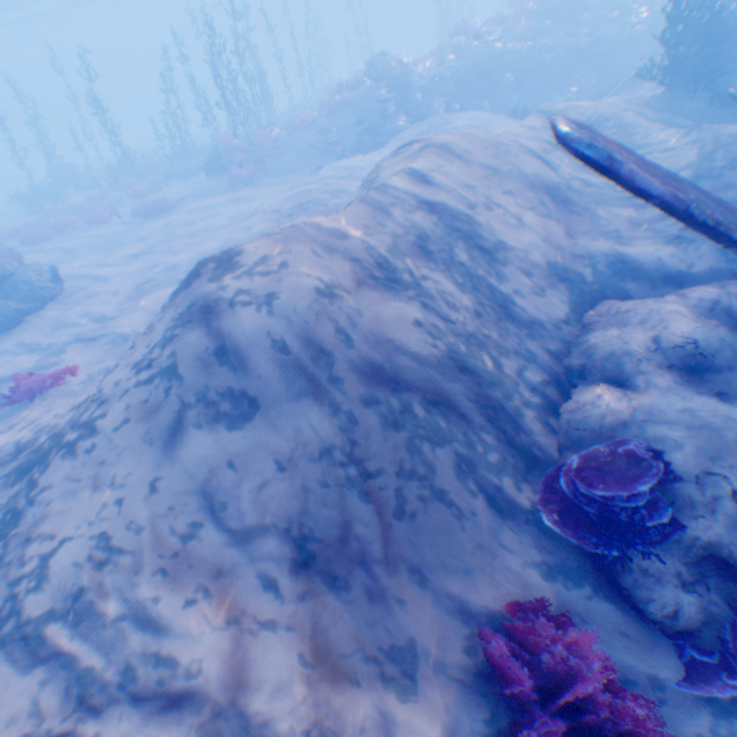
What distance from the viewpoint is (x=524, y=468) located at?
6171 mm

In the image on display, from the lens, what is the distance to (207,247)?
1549 centimetres

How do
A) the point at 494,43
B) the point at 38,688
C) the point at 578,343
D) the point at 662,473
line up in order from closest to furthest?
the point at 38,688
the point at 662,473
the point at 578,343
the point at 494,43

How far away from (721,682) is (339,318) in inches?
187

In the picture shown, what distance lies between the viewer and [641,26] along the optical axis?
24607 mm

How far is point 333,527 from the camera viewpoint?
4904mm

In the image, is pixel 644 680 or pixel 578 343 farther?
pixel 578 343

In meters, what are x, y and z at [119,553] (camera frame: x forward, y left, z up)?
(4.56, 2.25, -1.66)

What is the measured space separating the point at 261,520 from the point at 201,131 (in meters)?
48.2

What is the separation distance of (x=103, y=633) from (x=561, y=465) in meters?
4.74

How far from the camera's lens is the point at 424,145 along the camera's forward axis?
929 cm

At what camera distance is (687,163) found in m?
10.2

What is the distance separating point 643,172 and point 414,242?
2650 millimetres

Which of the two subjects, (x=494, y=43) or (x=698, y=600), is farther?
(x=494, y=43)

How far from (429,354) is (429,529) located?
1912mm

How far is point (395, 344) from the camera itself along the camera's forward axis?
5.82 meters

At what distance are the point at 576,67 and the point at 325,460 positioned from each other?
26552mm

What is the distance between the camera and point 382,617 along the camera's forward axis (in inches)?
186

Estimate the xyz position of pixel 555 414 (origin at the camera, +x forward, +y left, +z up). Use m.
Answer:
(6.87, -2.29, -0.56)

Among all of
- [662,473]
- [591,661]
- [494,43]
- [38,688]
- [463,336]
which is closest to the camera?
[38,688]

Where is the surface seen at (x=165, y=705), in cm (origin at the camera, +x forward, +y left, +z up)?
(392, 155, -253)

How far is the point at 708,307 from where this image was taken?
7636 mm

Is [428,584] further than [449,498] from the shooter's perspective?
No
